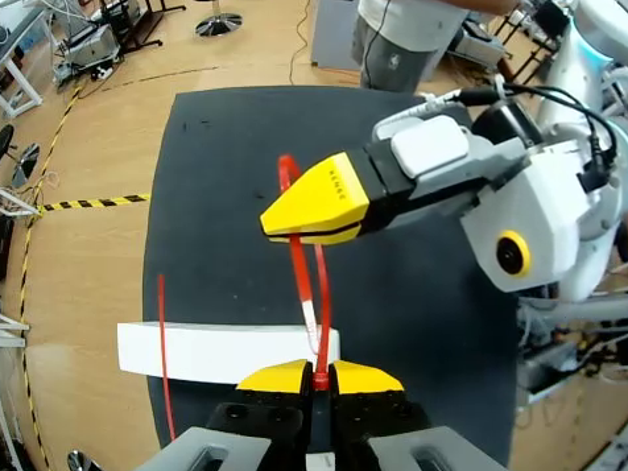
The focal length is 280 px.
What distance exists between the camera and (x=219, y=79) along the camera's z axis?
1434 millimetres

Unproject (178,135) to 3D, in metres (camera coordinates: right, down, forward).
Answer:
(-0.262, -0.194, 0.471)

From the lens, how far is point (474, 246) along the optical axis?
16.2cm

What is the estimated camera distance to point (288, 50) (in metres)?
1.546

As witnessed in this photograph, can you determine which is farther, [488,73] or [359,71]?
[488,73]

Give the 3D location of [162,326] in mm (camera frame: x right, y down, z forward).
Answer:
(-176, 104, 279)

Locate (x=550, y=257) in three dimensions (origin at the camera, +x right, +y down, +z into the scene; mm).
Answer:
(115, 10, 100)

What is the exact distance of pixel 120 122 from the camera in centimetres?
131.6

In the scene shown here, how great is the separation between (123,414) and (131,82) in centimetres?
200.7

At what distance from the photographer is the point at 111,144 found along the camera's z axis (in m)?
1.274

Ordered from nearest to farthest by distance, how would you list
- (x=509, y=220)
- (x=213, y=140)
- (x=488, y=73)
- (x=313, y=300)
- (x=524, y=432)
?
1. (x=509, y=220)
2. (x=313, y=300)
3. (x=213, y=140)
4. (x=524, y=432)
5. (x=488, y=73)

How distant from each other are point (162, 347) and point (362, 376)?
0.283 meters

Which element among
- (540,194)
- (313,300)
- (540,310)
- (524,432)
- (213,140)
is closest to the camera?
(540,194)

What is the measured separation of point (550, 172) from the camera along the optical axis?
9.6 cm

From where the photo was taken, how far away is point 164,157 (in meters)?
0.455

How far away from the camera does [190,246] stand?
1.375 feet

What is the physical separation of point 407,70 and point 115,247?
56.00 inches

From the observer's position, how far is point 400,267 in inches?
17.45

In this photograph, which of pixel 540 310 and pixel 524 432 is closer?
pixel 540 310

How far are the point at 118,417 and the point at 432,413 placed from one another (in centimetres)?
142.4

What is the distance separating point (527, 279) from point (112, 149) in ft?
5.930

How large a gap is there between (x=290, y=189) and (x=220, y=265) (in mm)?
330

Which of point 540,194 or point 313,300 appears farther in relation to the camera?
point 313,300
